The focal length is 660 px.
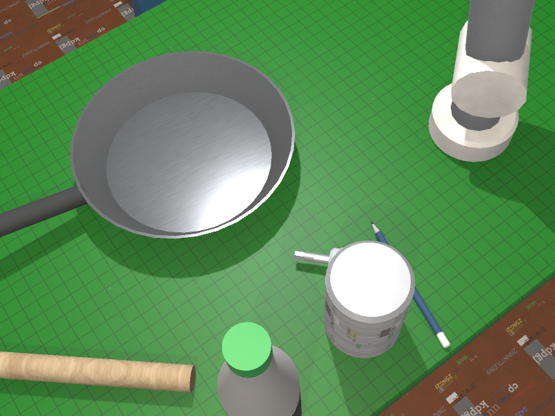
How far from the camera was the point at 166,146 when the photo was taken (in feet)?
2.446

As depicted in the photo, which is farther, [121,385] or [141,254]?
[141,254]

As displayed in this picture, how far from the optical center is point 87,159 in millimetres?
713

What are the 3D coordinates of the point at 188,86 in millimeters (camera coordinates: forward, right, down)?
(777, -105, -144)

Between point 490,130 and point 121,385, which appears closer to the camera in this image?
point 121,385

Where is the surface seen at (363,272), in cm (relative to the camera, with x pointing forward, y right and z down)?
(54.7, 7.2, 5.4)

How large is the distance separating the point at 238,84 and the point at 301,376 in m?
0.339

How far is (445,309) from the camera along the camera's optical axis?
0.642m

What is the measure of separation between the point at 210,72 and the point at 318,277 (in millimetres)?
276

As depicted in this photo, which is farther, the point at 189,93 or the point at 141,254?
the point at 189,93

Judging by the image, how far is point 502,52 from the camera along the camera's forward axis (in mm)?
593

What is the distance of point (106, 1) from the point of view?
2.031 m

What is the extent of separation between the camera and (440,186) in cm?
70.8

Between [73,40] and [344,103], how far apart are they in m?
1.428

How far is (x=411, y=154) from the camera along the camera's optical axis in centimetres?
72.9

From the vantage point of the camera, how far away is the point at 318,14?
32.92 inches

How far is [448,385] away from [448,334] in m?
0.863
